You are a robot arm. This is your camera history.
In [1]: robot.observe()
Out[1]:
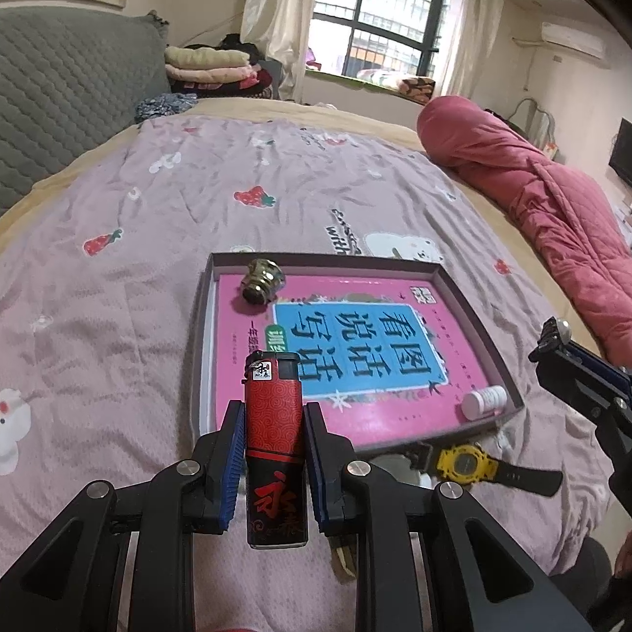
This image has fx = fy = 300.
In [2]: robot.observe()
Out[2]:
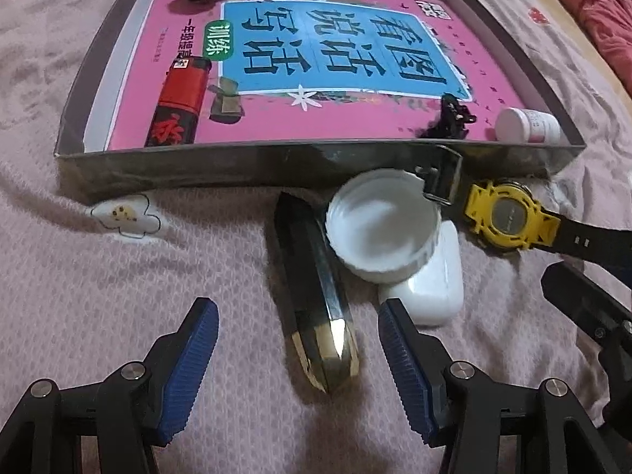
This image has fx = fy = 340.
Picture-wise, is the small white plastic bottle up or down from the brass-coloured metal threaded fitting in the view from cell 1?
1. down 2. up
1
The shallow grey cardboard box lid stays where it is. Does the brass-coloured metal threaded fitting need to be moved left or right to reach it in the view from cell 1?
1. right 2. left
1
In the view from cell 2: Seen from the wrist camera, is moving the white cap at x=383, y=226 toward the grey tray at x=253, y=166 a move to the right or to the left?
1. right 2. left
2
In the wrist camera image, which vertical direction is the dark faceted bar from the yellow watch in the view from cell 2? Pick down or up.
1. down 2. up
1
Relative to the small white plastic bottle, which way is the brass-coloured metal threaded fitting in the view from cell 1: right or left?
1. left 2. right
1
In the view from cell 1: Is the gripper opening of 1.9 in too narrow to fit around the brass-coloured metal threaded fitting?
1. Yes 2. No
2
